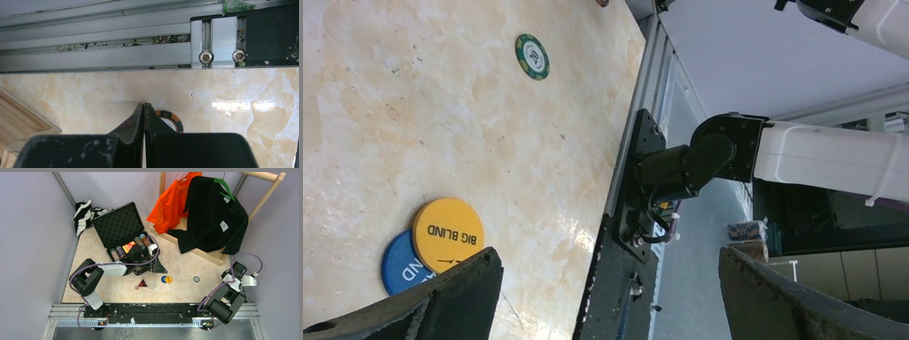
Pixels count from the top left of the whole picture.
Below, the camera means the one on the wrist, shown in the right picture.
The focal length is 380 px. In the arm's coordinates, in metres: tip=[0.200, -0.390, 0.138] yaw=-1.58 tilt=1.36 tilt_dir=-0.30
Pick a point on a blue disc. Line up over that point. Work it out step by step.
Blue disc: pixel (399, 265)
Spot straight below the gripper: (433, 284)
Offset right in the picture ~ -0.023 m
Offset up in the picture ~ 0.007 m
Picture right, in the arm's axes = (cos(yaw), sin(yaw)) = (cos(-1.58), sin(-1.58)) = (-0.009, -1.000)
Picture up, in the arm's axes = (-sin(yaw), cos(yaw)) = (1.000, -0.009)
Move = offset right * picture right + offset up * picture up = -0.023 * (-0.009, -1.000) + 0.007 * (1.000, -0.009) = (0.007, 0.023) m
New position = tip + move = (0.200, -0.390) + (0.007, 0.023) = (0.207, -0.367) m
Length of the move = sqrt(0.007**2 + 0.023**2) = 0.024 m
Lined up already (within 0.02 m)? 0.024 >= 0.02, so no
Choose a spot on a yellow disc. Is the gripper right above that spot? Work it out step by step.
Yellow disc: pixel (449, 233)
Spot straight below the gripper: (433, 284)
Offset right in the picture ~ 0.001 m
Offset up in the picture ~ 0.030 m
Picture right, in the arm's axes = (cos(yaw), sin(yaw)) = (cos(-1.58), sin(-1.58)) = (-0.009, -1.000)
Picture up, in the arm's axes = (-sin(yaw), cos(yaw)) = (1.000, -0.009)
Move = offset right * picture right + offset up * picture up = 0.001 * (-0.009, -1.000) + 0.030 * (1.000, -0.009) = (0.030, -0.001) m
New position = tip + move = (0.200, -0.390) + (0.030, -0.001) = (0.230, -0.391) m
Length of the move = sqrt(0.030**2 + (-0.001)**2) = 0.030 m
Lined up (within 0.02 m)? 0.030 >= 0.02, so no
